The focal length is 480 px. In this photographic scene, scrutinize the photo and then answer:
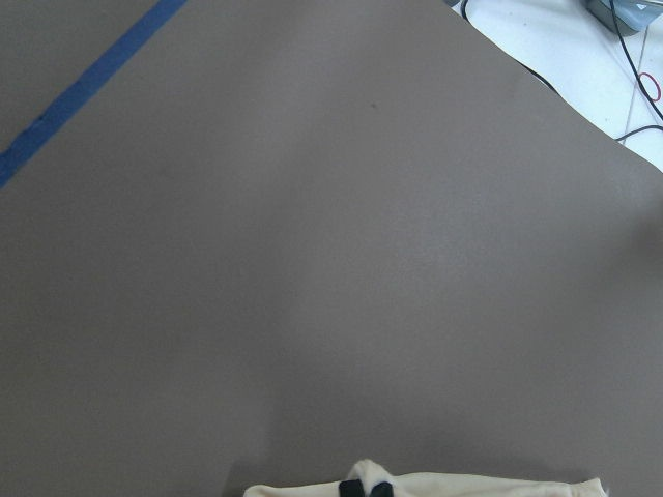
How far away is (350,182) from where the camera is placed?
266mm

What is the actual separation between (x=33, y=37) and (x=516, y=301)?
28.7 cm

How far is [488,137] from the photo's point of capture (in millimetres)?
320

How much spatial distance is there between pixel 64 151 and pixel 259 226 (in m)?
0.091

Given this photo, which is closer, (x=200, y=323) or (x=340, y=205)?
(x=200, y=323)

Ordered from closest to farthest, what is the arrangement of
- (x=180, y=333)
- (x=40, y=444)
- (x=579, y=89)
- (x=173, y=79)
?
(x=40, y=444) → (x=180, y=333) → (x=173, y=79) → (x=579, y=89)

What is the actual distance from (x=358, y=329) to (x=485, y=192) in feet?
0.423

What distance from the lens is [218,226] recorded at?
0.229 m

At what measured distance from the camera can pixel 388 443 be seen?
231 mm

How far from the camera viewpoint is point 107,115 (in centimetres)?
22.3

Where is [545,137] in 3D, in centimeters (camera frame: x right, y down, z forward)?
(15.2, -8.1, 34.3)

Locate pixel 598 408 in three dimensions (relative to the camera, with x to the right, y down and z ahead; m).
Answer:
(0.160, 0.095, 0.289)

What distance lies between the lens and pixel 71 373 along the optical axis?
18.8cm

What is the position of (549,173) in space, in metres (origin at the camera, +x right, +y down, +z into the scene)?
(0.151, -0.054, 0.333)

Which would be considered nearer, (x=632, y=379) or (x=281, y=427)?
(x=281, y=427)

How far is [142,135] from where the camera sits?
0.745ft

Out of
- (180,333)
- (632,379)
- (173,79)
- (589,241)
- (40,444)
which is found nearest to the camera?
(40,444)

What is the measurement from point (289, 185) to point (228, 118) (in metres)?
0.046

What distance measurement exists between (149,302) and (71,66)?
11.7cm

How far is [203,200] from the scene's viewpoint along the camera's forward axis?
230 mm

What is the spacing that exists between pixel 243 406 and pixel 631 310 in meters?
0.269

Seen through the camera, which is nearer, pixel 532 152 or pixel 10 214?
pixel 10 214

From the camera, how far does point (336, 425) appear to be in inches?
8.79
